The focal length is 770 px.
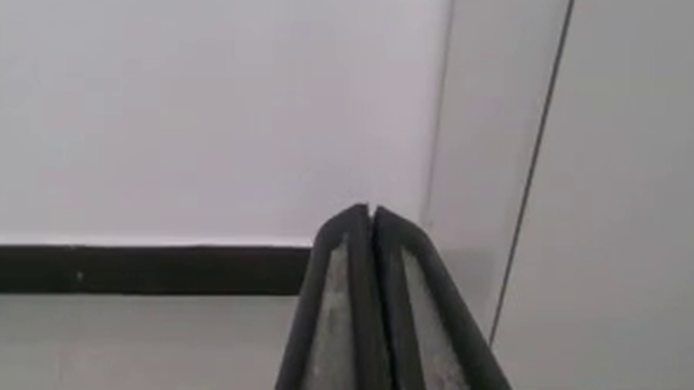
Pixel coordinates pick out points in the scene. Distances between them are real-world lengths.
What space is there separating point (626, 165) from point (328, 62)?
0.913 ft

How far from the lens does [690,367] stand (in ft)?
1.83

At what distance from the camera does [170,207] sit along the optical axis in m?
0.71

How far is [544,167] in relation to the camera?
1.438ft

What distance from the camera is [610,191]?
45.3cm

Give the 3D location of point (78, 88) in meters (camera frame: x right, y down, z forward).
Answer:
(-0.221, -0.088, 0.639)

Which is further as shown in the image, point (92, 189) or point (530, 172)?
point (92, 189)

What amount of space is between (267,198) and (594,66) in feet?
1.22

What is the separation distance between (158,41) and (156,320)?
0.878ft

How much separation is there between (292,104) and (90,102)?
0.17 meters

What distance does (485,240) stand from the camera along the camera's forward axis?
496 mm

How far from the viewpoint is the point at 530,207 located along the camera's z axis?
453mm

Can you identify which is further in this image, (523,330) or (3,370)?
(3,370)

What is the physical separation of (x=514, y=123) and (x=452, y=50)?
0.17 m

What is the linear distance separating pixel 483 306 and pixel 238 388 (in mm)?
273

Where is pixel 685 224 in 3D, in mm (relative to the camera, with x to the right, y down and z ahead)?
(203, 18, 474)

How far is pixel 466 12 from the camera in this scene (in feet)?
1.82

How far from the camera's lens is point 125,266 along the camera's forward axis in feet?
2.40

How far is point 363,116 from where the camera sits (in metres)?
0.67

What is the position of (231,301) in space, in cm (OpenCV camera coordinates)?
(-11.3, 10.6, 75.5)
